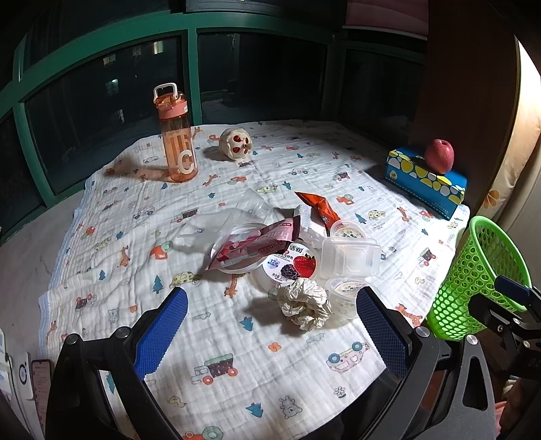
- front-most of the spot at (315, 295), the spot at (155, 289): the spot at (315, 295)
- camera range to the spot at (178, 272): 28.4 centimetres
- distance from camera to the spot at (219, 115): 64.1 centimetres
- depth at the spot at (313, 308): 21.2 centimetres
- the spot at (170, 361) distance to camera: 18.9 centimetres
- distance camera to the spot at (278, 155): 56.7 centimetres
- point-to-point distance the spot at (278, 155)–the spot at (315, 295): 45.7 centimetres
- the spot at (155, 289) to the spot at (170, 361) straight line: 10.9 centimetres
